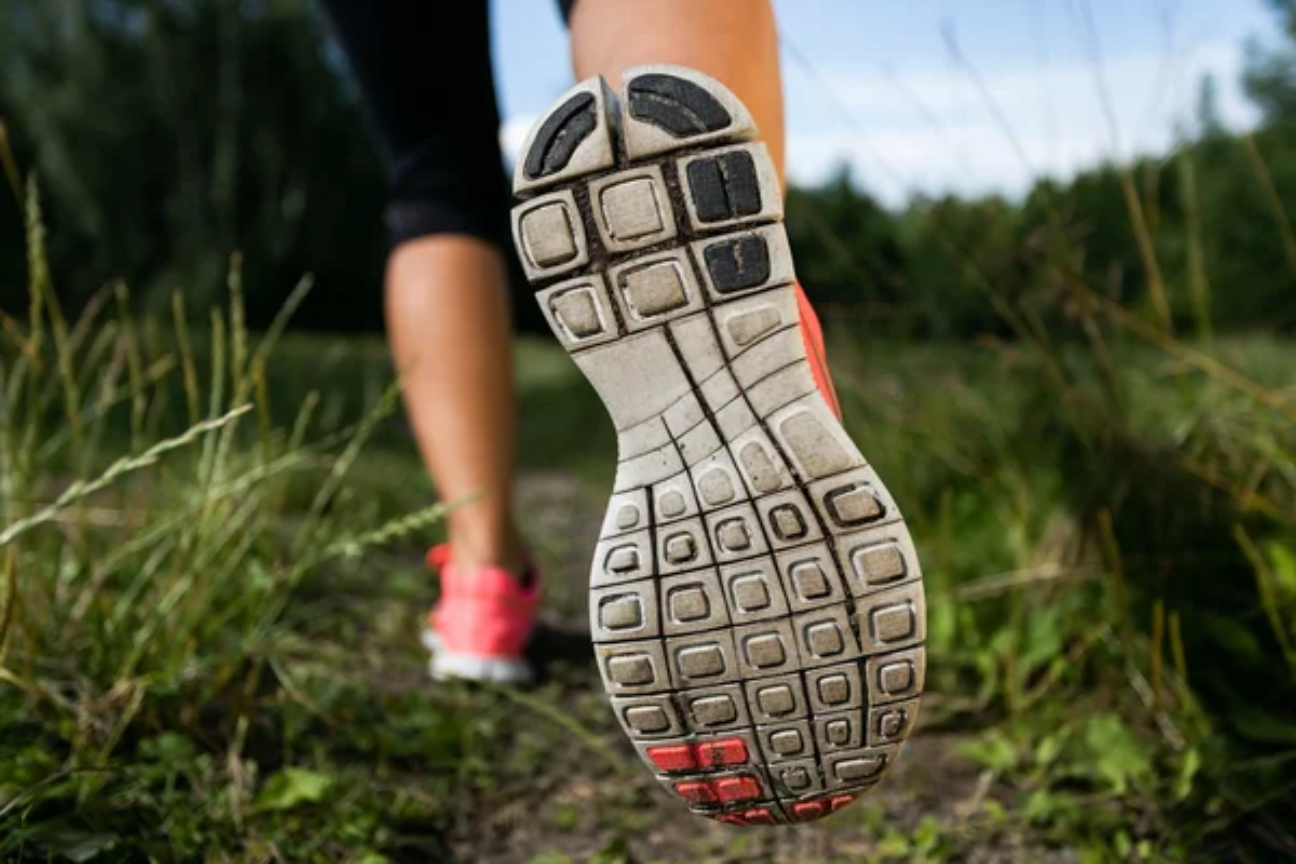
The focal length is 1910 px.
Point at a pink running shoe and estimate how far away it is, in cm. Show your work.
Position in the image: (720, 463)
Endpoints: (623, 74), (811, 819)
Apparent size = sqrt((811 - 623)^2 + (819 - 74)^2) = 768 px
True size ≈ 25.0 cm
Depth = focal length * true size / apparent size = 1910 * 25.0 / 768 = 62.2 cm
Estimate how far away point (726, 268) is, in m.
0.618
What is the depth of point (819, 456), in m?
0.615
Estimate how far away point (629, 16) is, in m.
0.657
